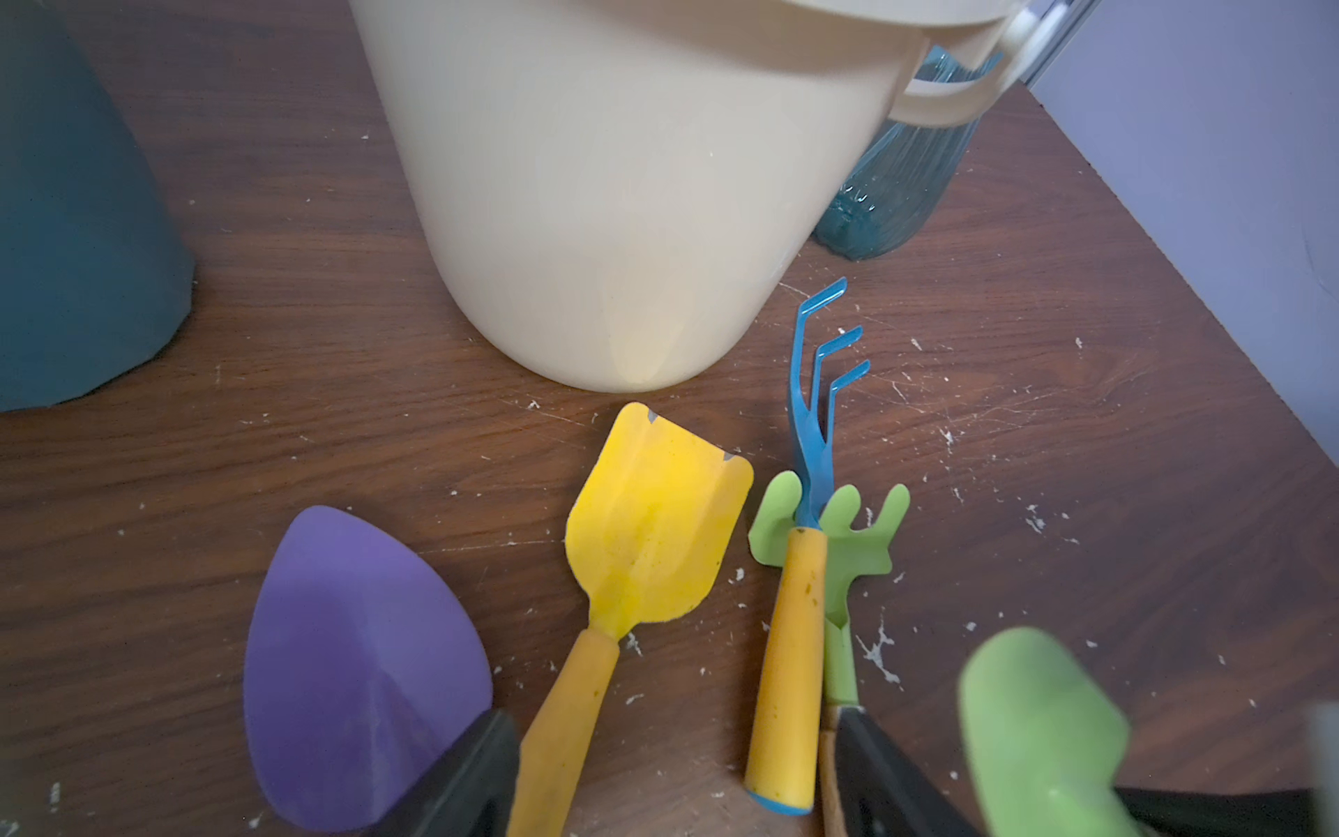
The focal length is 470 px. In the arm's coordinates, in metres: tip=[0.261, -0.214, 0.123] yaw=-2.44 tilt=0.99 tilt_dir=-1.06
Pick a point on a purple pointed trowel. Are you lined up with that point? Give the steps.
Purple pointed trowel: pixel (364, 667)
Going straight down, the gripper lands at: (595, 718)
Offset right in the picture ≈ -0.084 m
Offset up in the picture ≈ 0.015 m
Picture right, in the arm's axes = (cos(yaw), sin(yaw)) = (cos(-2.44), sin(-2.44)) = (-0.764, -0.645)
Picture up, in the arm's axes = (-sin(yaw), cos(yaw)) = (0.645, -0.764)
Move = offset right * picture right + offset up * picture up = -0.084 * (-0.764, -0.645) + 0.015 * (0.645, -0.764) = (0.074, 0.043) m
New position = tip + move = (0.261, -0.214) + (0.074, 0.043) = (0.335, -0.171) m
Distance to move = sqrt(0.074^2 + 0.043^2) = 0.086 m
Lined up (within 0.02 m)? 0.086 >= 0.02, so no
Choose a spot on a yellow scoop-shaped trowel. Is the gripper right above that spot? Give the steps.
Yellow scoop-shaped trowel: pixel (653, 521)
Going straight down, the gripper lands at: (595, 718)
Offset right in the picture ≈ 0.019 m
Offset up in the picture ≈ 0.073 m
Picture right, in the arm's axes = (cos(yaw), sin(yaw)) = (cos(-2.44), sin(-2.44)) = (-0.764, -0.645)
Picture up, in the arm's axes = (-sin(yaw), cos(yaw)) = (0.645, -0.764)
Move = offset right * picture right + offset up * picture up = 0.019 * (-0.764, -0.645) + 0.073 * (0.645, -0.764) = (0.033, -0.068) m
New position = tip + move = (0.261, -0.214) + (0.033, -0.068) = (0.294, -0.282) m
Distance to move = sqrt(0.033^2 + (-0.068)^2) = 0.076 m
Lined up (within 0.02 m)? 0.076 >= 0.02, so no
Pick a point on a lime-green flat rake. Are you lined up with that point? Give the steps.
Lime-green flat rake: pixel (856, 556)
Going straight down, the gripper lands at: (595, 718)
Offset right in the picture ≈ 0.120 m
Offset up in the picture ≈ 0.065 m
Picture right, in the arm's axes = (cos(yaw), sin(yaw)) = (cos(-2.44), sin(-2.44)) = (-0.764, -0.645)
Picture up, in the arm's axes = (-sin(yaw), cos(yaw)) = (0.645, -0.764)
Move = offset right * picture right + offset up * picture up = 0.120 * (-0.764, -0.645) + 0.065 * (0.645, -0.764) = (-0.050, -0.127) m
New position = tip + move = (0.261, -0.214) + (-0.050, -0.127) = (0.211, -0.341) m
Distance to move = sqrt((-0.050)^2 + (-0.127)^2) = 0.136 m
Lined up (within 0.02 m)? 0.136 >= 0.02, so no
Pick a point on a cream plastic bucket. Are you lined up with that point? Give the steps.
Cream plastic bucket: pixel (615, 183)
Going straight down, the gripper lands at: (595, 718)
Offset right in the picture ≈ -0.021 m, ignoring height (the point only appears right of the landing spot because of the viewpoint)
Offset up in the picture ≈ 0.120 m
Picture right, in the arm's axes = (cos(yaw), sin(yaw)) = (cos(-2.44), sin(-2.44)) = (-0.764, -0.645)
Picture up, in the arm's axes = (-sin(yaw), cos(yaw)) = (0.645, -0.764)
Move = offset right * picture right + offset up * picture up = -0.021 * (-0.764, -0.645) + 0.120 * (0.645, -0.764) = (0.093, -0.078) m
New position = tip + move = (0.261, -0.214) + (0.093, -0.078) = (0.354, -0.292) m
Distance to move = sqrt(0.093^2 + (-0.078)^2) = 0.121 m
Lined up (within 0.02 m)? 0.121 >= 0.02, so no
